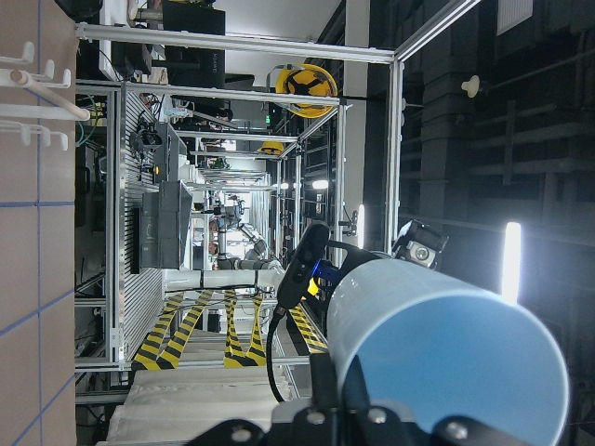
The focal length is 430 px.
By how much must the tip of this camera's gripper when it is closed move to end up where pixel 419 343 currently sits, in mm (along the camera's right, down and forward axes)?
(45, -1, 46)

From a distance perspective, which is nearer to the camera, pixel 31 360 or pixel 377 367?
pixel 377 367

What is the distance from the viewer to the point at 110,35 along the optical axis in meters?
1.149

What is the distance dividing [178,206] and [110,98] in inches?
20.66

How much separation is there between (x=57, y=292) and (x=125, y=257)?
73.3 centimetres

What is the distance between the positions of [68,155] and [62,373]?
548mm

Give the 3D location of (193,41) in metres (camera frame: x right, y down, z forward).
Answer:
(-0.293, -0.507, 1.189)

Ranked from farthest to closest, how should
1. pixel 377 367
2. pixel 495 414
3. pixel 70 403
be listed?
pixel 70 403 > pixel 377 367 > pixel 495 414

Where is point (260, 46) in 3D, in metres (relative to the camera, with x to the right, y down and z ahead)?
(-0.111, -0.502, 1.216)

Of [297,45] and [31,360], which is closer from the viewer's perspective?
[31,360]

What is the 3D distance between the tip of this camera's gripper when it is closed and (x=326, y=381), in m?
0.027

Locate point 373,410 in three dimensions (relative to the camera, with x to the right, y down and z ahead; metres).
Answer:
(0.019, 0.049, 0.114)

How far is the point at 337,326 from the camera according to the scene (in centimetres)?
16.1

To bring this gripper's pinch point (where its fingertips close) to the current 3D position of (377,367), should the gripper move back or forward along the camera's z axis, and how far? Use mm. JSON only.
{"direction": "forward", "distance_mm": 41}

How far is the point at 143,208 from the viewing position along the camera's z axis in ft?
6.234

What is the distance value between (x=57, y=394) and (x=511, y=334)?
115.7 centimetres

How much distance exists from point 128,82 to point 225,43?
74.2 cm

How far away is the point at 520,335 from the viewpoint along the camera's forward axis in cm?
15.5

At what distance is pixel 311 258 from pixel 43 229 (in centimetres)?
81.9

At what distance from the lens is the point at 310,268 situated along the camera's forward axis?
0.398 metres

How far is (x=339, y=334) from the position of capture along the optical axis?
15.4 centimetres

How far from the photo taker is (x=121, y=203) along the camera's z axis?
1696 mm

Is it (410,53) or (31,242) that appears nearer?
(31,242)

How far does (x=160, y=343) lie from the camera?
1.893 m

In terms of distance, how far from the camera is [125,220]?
69.13 inches

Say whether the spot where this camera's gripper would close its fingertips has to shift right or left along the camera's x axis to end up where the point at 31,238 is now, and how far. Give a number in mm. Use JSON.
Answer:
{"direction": "left", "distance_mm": 579}

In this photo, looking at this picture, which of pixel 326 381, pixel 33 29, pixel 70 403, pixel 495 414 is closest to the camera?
pixel 326 381
